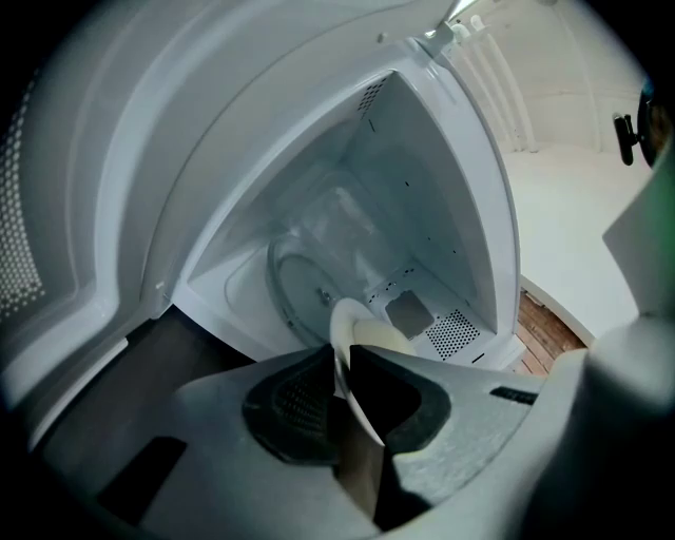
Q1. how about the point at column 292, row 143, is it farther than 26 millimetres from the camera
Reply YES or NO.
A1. YES.

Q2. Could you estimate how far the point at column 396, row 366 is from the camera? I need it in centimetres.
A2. 6.7 centimetres.

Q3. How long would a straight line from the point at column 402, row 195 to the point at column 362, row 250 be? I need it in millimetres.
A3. 173 millimetres.

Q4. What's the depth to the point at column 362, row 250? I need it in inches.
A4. 14.5 inches.

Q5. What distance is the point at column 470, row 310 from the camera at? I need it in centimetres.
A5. 19.7 centimetres.

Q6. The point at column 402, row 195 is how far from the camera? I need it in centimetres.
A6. 21.3 centimetres.

